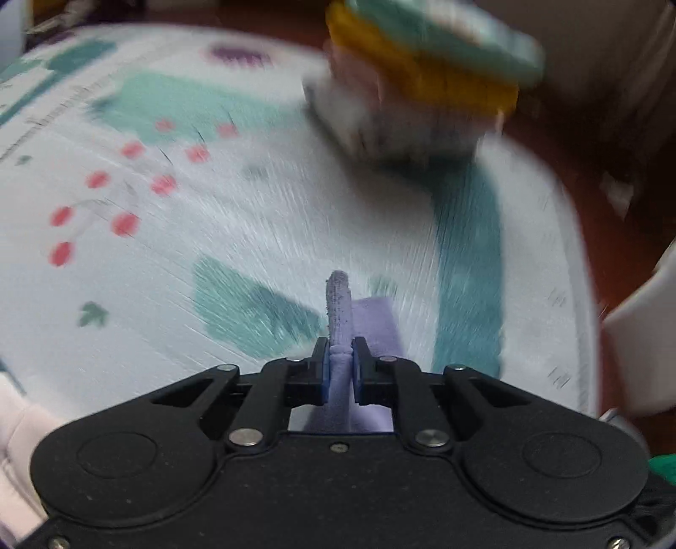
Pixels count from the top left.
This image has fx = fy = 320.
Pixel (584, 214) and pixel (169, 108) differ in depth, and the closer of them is pixel (169, 108).
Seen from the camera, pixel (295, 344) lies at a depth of 21.3 centimeters.
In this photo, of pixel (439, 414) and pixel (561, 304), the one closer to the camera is pixel (439, 414).
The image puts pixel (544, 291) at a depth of 30.5 centimeters.
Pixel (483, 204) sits 35.3 centimeters from the camera.
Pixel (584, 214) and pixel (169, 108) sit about 71.3 centimeters from each other.
